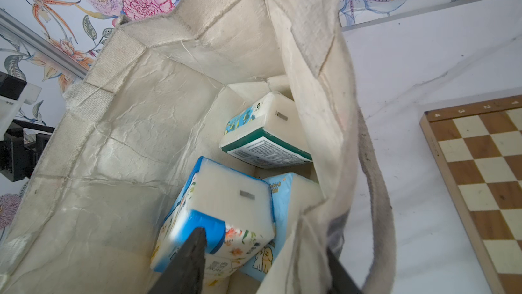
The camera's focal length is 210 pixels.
**from the fingertips, is the cream canvas bag at (x=250, y=36) under 7 cm away**
no

**How far left or right should I steer the arm to line up with the wooden chessboard at (x=496, y=143) in centimetres? Use signs: + is right.**
+28.2

**How far left or right of the fingertips is the blue-and-white tissue pack at (x=224, y=201) in centimetres? Use signs: + is right.**
-2.8

**Tell me the distance between the camera and the blue-and-white tissue pack at (x=224, y=201). I need it in centimetres.**
20.4

